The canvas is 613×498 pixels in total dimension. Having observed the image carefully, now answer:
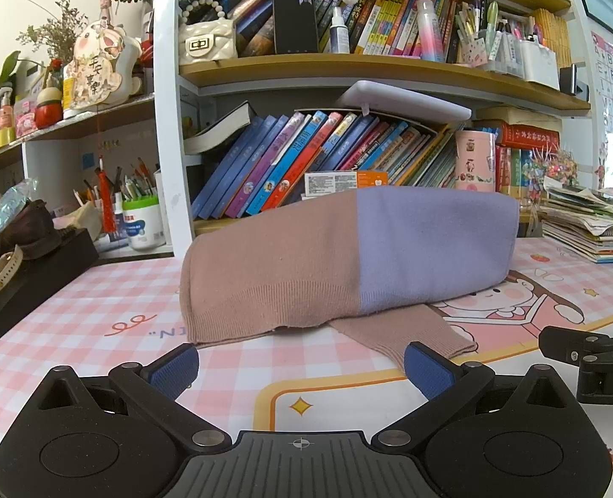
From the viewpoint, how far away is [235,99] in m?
0.648

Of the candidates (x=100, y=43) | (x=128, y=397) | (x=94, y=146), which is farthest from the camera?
(x=94, y=146)

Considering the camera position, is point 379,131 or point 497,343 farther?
point 379,131

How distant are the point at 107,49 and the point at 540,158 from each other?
0.915 metres

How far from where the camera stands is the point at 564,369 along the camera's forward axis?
0.185 meters

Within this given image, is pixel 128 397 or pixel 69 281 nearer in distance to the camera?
pixel 128 397

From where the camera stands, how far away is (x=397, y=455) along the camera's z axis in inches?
2.05

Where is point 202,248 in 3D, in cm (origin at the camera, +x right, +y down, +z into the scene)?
(-11.9, -0.2, 35.2)

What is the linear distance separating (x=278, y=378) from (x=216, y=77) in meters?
0.527

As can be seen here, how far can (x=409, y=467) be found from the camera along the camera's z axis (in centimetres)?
4.8

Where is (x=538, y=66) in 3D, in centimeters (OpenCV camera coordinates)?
(48.2, -39.2, 45.1)

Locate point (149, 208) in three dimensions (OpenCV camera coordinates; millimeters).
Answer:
(-302, -82, 562)

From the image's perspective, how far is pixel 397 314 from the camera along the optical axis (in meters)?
0.292

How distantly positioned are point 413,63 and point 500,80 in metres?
0.191

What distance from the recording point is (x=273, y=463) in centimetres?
5.0

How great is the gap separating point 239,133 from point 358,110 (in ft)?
0.739

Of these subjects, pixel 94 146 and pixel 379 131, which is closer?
pixel 379 131

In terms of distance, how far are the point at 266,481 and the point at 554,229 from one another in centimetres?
70.6

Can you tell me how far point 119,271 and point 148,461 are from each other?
513mm

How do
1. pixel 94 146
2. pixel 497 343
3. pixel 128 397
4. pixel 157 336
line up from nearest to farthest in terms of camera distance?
pixel 128 397 < pixel 497 343 < pixel 157 336 < pixel 94 146

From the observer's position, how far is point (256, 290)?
287 millimetres

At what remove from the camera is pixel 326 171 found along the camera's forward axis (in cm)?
58.3

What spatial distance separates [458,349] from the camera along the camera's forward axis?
226 mm
